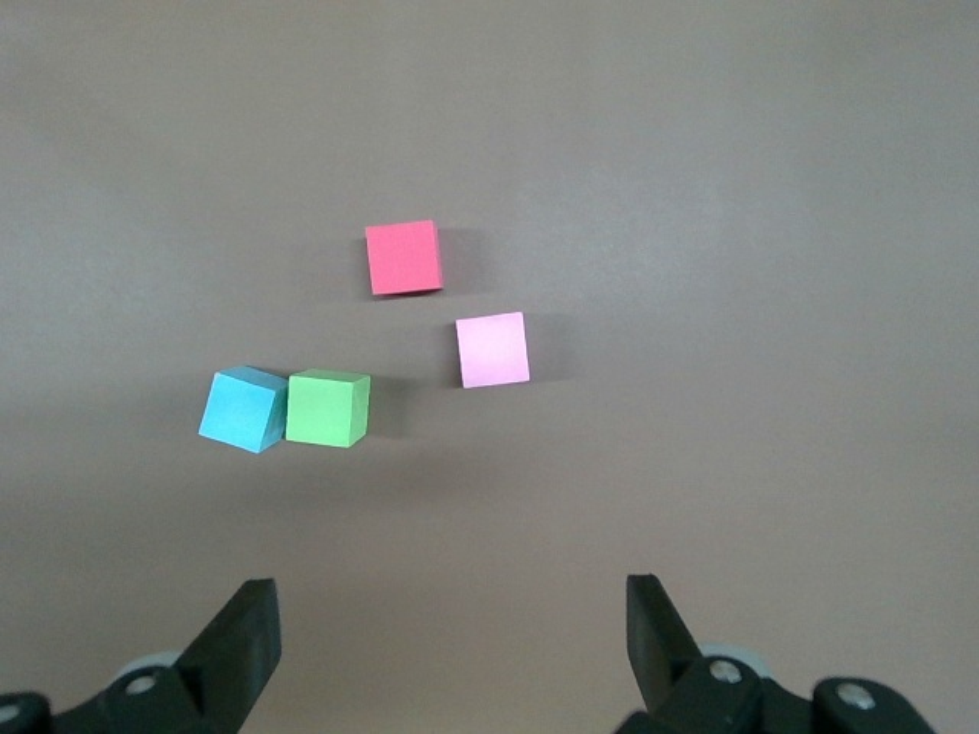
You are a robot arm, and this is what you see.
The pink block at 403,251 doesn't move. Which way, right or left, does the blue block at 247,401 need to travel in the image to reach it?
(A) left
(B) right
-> B
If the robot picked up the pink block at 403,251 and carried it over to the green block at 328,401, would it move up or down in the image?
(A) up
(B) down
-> B
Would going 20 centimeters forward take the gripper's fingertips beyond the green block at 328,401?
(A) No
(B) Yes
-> A
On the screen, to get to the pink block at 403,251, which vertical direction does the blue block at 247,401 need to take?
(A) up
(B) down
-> A
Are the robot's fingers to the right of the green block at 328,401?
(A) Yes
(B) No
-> A
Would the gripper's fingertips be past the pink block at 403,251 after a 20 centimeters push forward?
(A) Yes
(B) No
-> B
